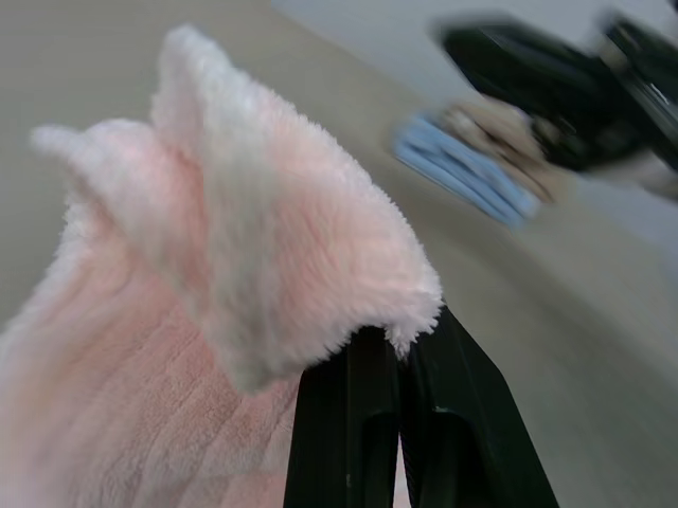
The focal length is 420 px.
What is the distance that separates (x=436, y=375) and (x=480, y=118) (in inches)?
18.10

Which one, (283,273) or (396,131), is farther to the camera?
(396,131)

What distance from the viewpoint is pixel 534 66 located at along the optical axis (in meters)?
0.162

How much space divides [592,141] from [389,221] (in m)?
0.163

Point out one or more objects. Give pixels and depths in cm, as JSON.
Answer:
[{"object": "blue cloth", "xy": [466, 175], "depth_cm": 42.9}]

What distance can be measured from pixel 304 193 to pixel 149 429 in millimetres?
70

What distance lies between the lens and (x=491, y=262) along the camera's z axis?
37.1 centimetres

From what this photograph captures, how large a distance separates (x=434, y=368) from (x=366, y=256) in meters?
0.020

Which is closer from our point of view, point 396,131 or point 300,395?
point 300,395

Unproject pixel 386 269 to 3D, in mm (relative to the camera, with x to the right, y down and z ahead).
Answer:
(7, 2, 63)

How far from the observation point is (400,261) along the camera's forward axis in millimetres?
64

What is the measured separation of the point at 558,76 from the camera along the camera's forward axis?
16.3cm

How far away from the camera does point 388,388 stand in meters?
0.061

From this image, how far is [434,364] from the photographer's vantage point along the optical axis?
63 millimetres

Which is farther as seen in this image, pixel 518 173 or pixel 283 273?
pixel 518 173

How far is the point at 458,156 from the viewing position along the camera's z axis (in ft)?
1.473

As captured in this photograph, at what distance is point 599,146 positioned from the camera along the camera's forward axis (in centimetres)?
18.2

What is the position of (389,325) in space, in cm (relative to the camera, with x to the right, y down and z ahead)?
(0.8, 1.1, 6.5)
